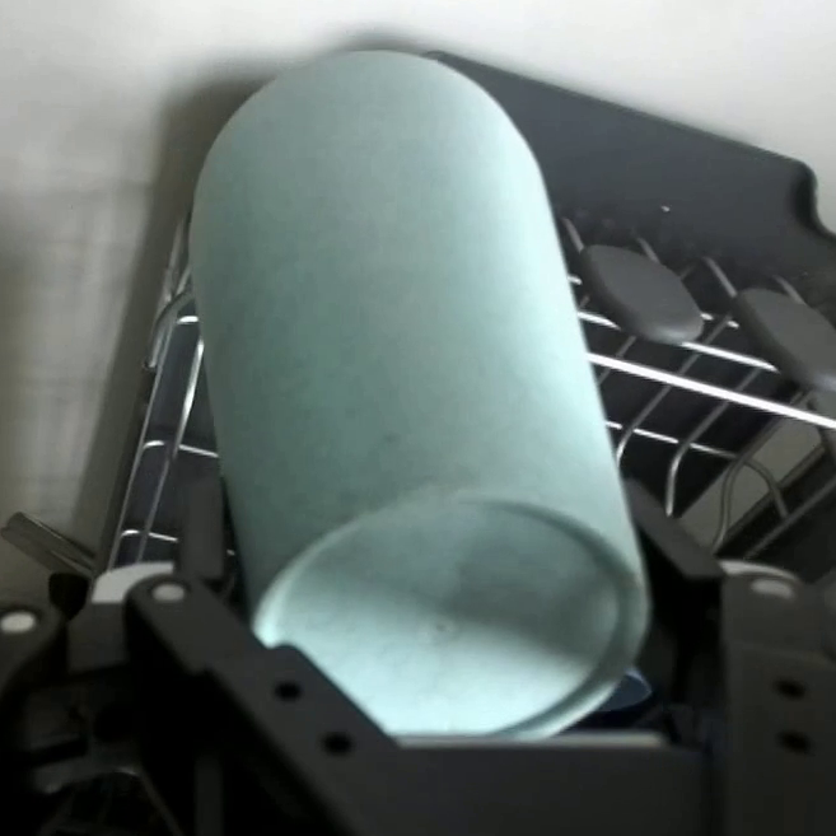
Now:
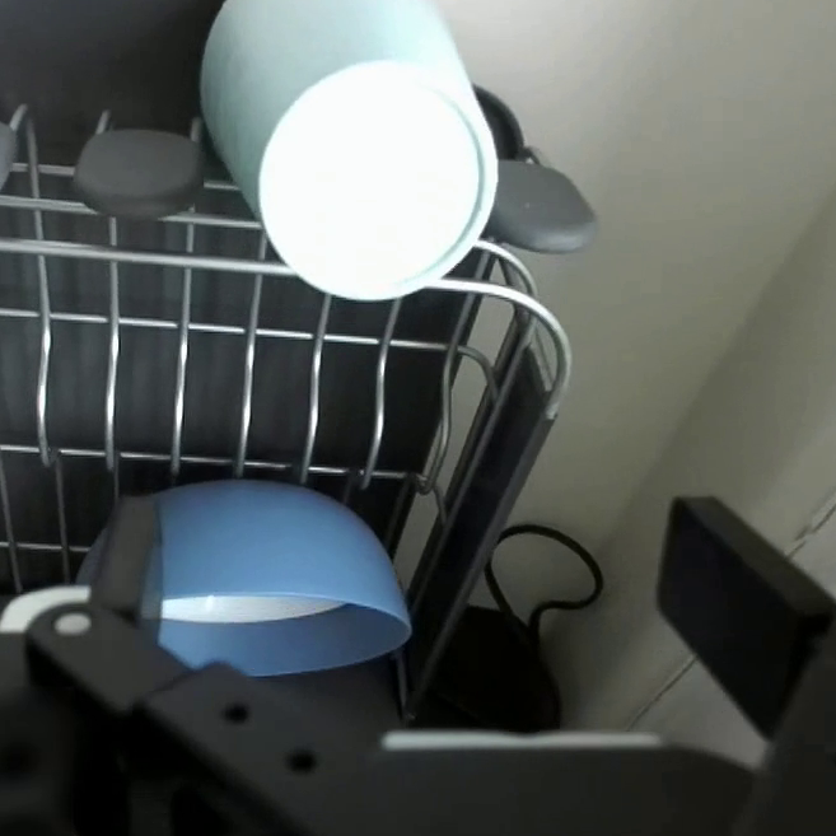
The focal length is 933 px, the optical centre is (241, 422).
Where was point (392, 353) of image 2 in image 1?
[689, 452]
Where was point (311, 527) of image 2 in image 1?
hidden
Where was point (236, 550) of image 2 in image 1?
hidden
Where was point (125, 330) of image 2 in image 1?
hidden
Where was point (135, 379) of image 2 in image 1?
hidden
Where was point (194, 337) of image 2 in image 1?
hidden
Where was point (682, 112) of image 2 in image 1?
out of view
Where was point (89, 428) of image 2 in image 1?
hidden
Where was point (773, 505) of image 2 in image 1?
out of view
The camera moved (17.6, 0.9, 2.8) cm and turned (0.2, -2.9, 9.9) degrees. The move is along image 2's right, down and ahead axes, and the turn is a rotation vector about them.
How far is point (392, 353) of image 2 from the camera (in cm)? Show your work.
Match in image 1: (689, 452)
Lens distortion: small
Without the rotation = (689, 452) rotated by (-0.2, 2.9, -9.9) degrees = (747, 372)
Parallax in x = 747 - 392 = 355 px
Pixels from centre = 747 - 241 = 506 px
Depth = (focal length × move right - pixels from centre × move ahead) / parallax = (933 × 17.6 - 506 × 2.8) / 355 = (16420.8 - 1416.8) / 355 = 15004 / 355 = 42.3 cm
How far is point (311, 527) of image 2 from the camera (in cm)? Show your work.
Match in image 1: hidden, so can't triangulate
Depth by eye ≈ 42.5 cm
